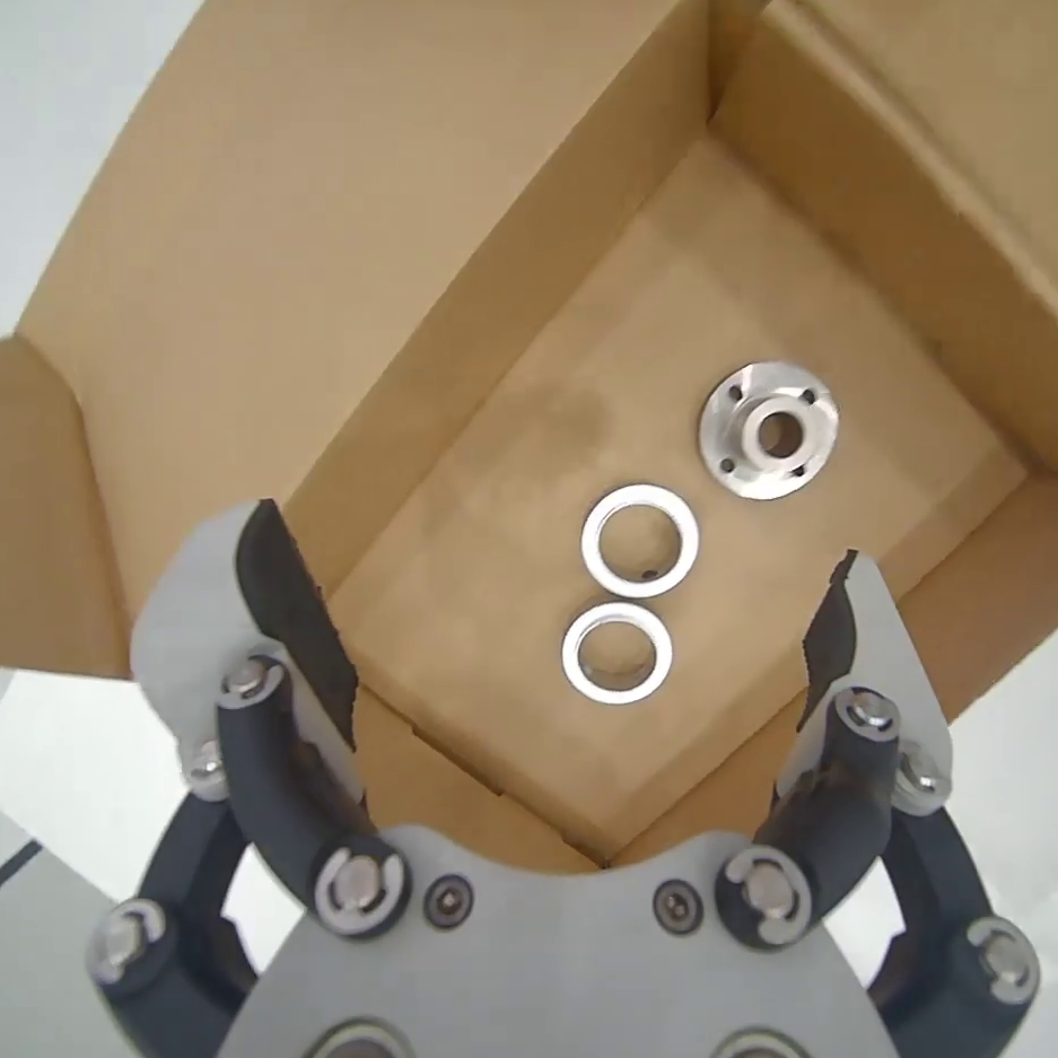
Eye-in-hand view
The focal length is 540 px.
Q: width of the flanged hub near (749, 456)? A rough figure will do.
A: Roughly 57 mm.
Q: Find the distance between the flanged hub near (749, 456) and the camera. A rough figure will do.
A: Roughly 211 mm.
